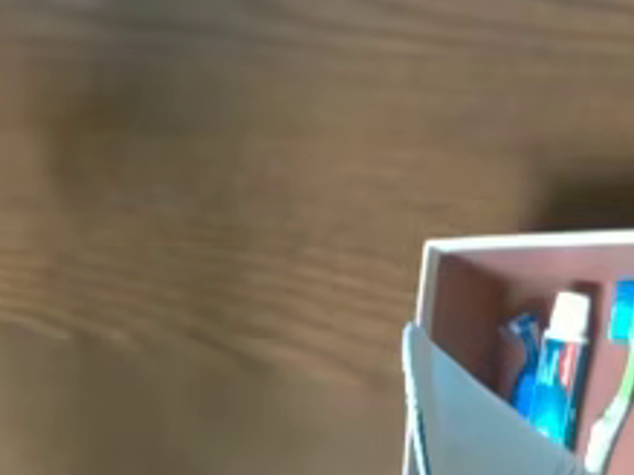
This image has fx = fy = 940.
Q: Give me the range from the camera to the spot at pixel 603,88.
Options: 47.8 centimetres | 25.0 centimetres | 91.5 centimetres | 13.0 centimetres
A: 47.8 centimetres
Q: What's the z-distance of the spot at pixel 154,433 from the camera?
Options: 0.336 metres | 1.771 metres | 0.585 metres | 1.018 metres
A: 0.585 metres
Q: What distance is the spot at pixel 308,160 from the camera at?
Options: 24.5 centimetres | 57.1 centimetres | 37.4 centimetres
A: 57.1 centimetres
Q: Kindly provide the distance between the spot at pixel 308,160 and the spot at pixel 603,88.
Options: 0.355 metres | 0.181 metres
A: 0.181 metres
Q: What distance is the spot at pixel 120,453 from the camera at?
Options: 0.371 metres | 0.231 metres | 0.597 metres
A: 0.597 metres
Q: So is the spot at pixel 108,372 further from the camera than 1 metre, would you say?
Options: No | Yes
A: No
